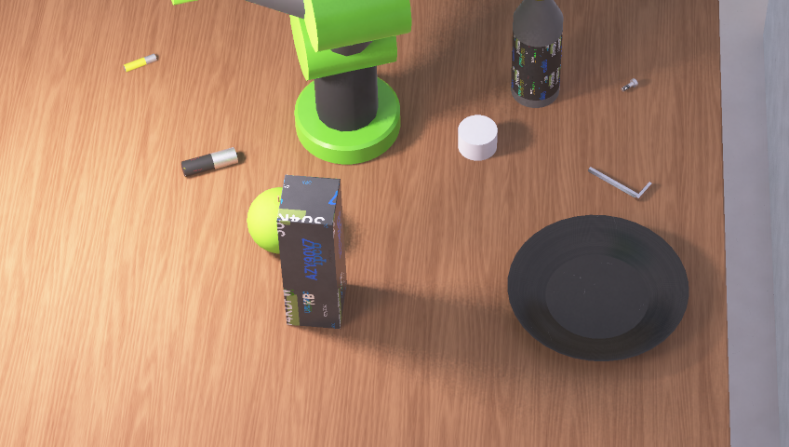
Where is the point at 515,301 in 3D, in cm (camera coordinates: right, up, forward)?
(14.6, -9.3, 278.1)

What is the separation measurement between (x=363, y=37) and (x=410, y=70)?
37.1 cm

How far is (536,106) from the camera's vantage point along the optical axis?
2994mm

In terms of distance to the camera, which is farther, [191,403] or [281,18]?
[281,18]

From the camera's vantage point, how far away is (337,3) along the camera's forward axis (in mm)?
2638

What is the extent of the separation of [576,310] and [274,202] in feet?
1.278

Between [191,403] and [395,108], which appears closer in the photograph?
[191,403]

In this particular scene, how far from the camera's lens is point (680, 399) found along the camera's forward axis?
2.717 metres

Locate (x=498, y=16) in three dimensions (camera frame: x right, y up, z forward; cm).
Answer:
(13.9, 27.7, 309.6)

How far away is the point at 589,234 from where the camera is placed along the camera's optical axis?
285.0 cm

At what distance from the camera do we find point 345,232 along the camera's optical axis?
9.442 ft

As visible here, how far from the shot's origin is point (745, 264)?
381.0 centimetres

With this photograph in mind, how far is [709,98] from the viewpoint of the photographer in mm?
3000

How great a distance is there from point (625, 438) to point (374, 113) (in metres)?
0.549

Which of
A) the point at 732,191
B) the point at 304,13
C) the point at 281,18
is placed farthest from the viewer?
the point at 732,191

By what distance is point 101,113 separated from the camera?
118.34 inches

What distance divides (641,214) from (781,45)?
3.364 feet
